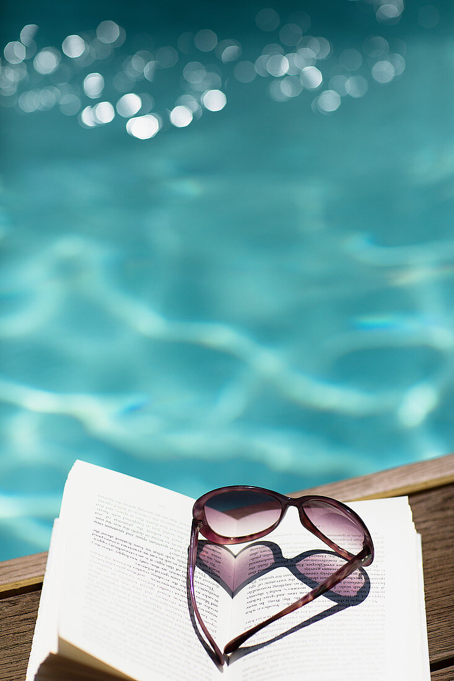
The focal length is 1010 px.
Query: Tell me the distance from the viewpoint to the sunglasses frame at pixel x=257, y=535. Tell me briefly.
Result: 77.5cm.
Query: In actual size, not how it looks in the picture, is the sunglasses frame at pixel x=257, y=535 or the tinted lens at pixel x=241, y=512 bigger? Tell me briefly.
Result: The sunglasses frame is the larger one.
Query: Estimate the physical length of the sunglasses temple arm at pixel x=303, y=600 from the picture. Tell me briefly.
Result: I'd guess 12.7cm.
